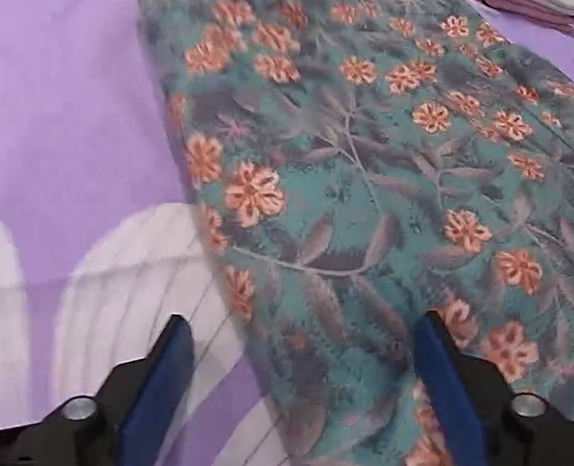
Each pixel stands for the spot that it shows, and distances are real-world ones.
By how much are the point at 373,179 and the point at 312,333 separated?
57 mm

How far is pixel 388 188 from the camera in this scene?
0.14 meters

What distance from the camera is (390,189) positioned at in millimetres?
141

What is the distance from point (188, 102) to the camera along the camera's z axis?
6.02 inches

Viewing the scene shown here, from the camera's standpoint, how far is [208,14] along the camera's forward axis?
17.8 cm

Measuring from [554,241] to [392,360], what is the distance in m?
0.09

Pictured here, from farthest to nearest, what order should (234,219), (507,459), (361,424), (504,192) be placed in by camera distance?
(504,192), (234,219), (361,424), (507,459)

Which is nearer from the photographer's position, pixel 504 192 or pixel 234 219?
pixel 234 219

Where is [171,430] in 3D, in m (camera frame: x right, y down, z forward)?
(-0.032, 0.055, 0.109)

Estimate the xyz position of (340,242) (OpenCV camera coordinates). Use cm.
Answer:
(1.5, 0.3, 12.5)

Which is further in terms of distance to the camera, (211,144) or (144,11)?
(144,11)

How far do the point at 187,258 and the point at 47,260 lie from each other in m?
0.05

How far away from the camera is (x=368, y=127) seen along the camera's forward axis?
0.16 meters

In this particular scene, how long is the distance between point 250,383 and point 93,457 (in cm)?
6.0

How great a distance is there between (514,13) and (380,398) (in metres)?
0.37

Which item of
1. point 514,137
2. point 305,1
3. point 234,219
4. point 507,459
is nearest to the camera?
point 507,459

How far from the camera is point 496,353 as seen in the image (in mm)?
121

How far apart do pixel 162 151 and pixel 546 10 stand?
0.39 meters

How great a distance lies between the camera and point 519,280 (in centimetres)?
13.3

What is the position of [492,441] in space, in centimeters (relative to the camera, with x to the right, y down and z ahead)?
(3.8, 4.0, 6.9)

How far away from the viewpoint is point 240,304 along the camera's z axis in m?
0.12

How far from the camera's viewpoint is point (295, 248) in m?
0.12
